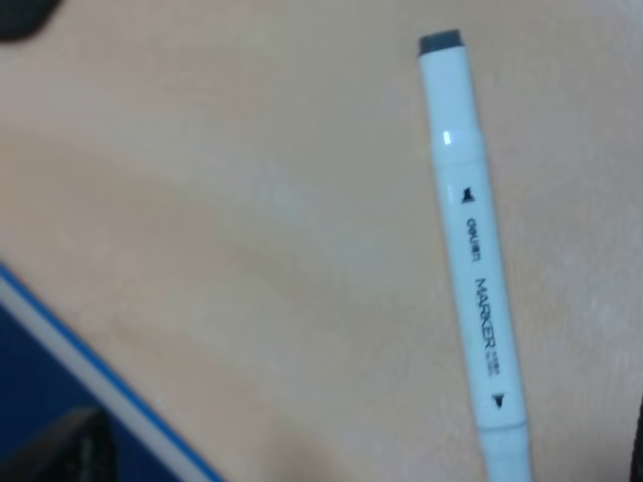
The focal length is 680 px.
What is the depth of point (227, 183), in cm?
20.2
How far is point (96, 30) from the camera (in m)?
0.194
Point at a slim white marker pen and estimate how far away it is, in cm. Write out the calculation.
Location: (459, 148)
Edges: (453, 288), (503, 280)
Size in pixels = sqrt((503 - 453)**2 + (288 - 280)**2) = 51 px
Real size ~ 1.4 cm
Distance from the camera = focal length * real size / size in pixels = 680 * 1.4 / 51 = 18.7 cm
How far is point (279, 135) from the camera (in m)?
0.200
